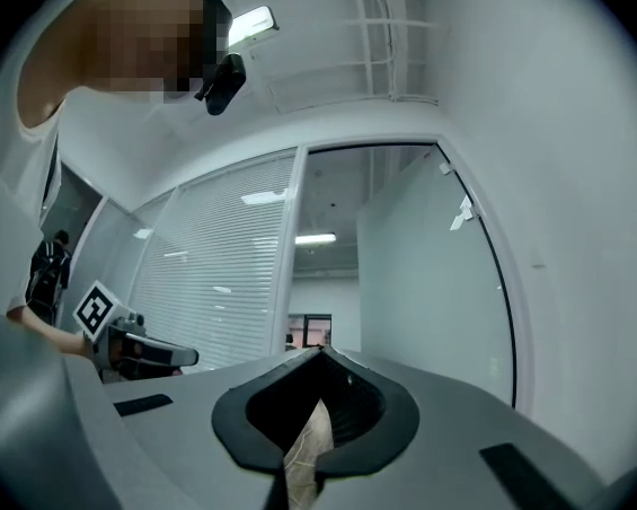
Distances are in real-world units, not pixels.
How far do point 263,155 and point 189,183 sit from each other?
2.600ft

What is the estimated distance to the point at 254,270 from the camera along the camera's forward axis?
0.708 m

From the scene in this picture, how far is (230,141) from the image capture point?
56.94 inches

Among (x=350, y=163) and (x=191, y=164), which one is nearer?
(x=191, y=164)

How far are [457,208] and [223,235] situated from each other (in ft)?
3.935

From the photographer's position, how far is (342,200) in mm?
2950

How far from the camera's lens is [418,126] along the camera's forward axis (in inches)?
37.84

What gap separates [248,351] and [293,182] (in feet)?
2.781

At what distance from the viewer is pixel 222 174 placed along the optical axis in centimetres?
117.6

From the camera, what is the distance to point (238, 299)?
2.166ft

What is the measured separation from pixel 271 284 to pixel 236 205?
588mm

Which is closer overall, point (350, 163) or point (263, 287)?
point (263, 287)

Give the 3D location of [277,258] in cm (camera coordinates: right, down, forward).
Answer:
(-16.9, 1.6, 69.5)

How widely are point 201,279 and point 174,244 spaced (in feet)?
1.544

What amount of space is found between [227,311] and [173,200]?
52.54 inches

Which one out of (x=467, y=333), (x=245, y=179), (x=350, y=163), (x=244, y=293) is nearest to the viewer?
(x=467, y=333)

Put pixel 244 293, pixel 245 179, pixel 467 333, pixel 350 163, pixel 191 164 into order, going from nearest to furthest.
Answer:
1. pixel 467 333
2. pixel 244 293
3. pixel 245 179
4. pixel 191 164
5. pixel 350 163

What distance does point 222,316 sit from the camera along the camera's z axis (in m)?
0.641

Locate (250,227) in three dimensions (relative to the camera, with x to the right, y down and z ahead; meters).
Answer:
(-0.343, -0.143, 0.827)

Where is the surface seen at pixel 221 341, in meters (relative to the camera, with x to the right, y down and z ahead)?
(-0.399, 0.352, 0.592)

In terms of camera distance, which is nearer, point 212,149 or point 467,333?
point 467,333

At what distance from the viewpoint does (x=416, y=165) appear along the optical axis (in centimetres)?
87.1

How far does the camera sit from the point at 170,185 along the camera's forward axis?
1.374 m
